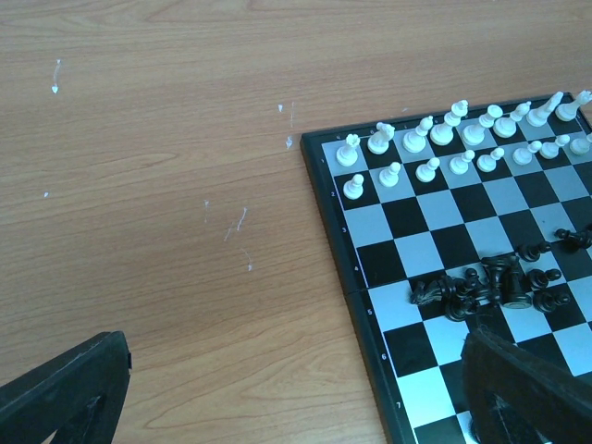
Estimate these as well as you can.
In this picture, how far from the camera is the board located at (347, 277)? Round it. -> 27 centimetres
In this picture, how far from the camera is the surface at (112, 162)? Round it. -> 30 centimetres
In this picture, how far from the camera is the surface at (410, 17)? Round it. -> 40 centimetres
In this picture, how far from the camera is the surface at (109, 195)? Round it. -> 29 centimetres
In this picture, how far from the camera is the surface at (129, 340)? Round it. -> 25 centimetres
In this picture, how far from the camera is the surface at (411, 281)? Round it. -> 27 centimetres
